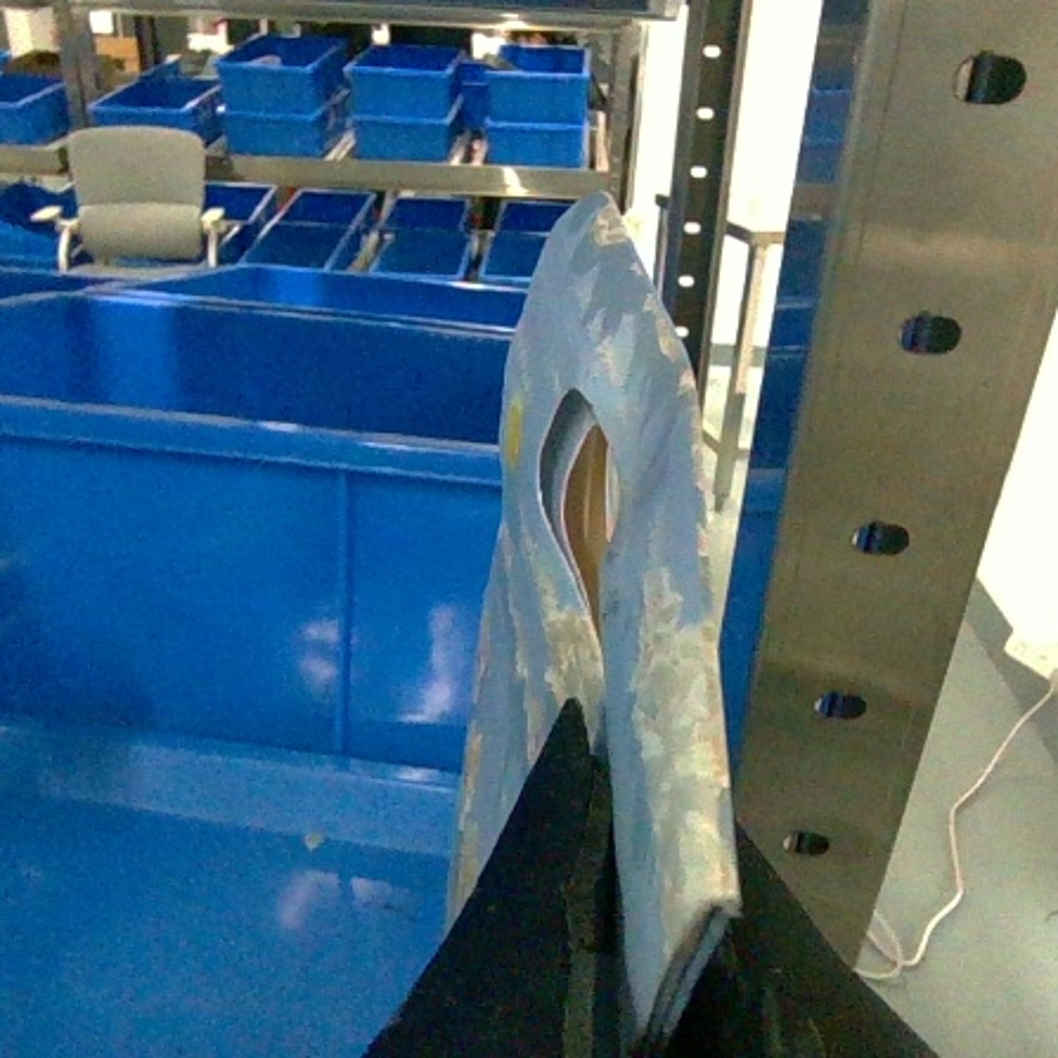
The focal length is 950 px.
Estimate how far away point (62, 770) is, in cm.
44.5
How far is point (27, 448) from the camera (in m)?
0.407
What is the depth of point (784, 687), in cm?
24.3
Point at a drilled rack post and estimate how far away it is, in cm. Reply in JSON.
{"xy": [1004, 27], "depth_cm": 17.8}
